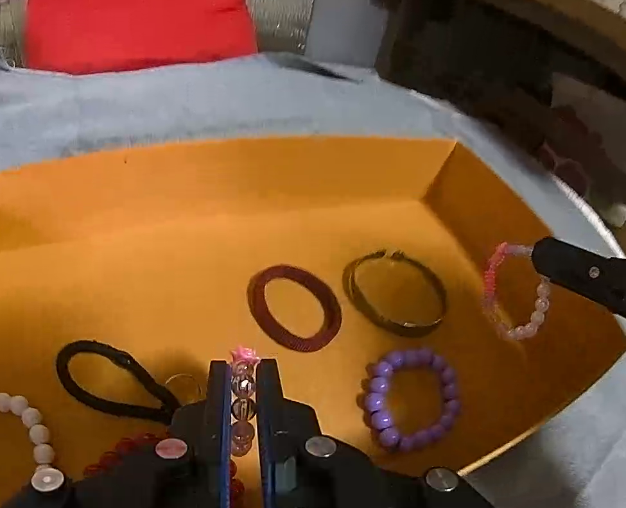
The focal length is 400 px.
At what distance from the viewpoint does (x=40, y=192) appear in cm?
18.0

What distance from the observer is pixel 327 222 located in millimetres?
272

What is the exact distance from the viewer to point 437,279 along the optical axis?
241mm

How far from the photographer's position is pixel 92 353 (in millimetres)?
163

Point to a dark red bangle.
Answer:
[294,308]

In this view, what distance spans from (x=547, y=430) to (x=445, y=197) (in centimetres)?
19.2

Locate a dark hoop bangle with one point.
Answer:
[395, 292]

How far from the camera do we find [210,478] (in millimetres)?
70

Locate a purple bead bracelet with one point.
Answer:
(410,400)

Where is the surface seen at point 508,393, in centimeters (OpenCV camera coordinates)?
(11.8, 7.8, 20.1)

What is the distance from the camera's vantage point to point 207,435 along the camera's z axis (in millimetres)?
81

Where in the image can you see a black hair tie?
[108,381]

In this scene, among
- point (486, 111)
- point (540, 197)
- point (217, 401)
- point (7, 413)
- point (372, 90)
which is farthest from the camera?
point (486, 111)

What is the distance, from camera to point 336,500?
0.06 m

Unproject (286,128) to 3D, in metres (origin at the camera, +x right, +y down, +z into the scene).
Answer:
(-0.022, -0.119, 0.361)

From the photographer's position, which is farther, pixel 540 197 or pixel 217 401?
pixel 540 197

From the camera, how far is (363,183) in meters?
0.28

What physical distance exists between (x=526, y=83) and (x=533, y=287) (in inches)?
26.84

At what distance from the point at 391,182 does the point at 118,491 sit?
27.0 centimetres

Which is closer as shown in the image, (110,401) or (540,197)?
(110,401)

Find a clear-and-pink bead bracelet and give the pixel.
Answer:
(242, 407)

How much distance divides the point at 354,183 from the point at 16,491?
26.9 centimetres

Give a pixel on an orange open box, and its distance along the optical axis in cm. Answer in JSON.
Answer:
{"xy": [172, 188], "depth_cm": 21.9}
